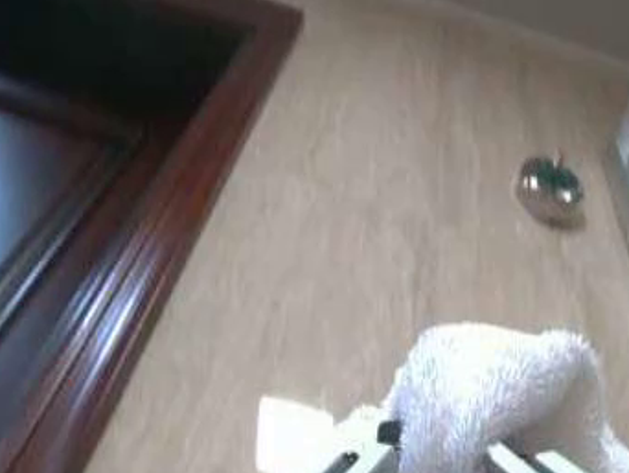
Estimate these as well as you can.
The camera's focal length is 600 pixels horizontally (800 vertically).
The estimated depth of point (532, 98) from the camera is 1.033 m.
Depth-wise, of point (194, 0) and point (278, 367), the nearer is point (278, 367).
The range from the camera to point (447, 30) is 1.163 m.
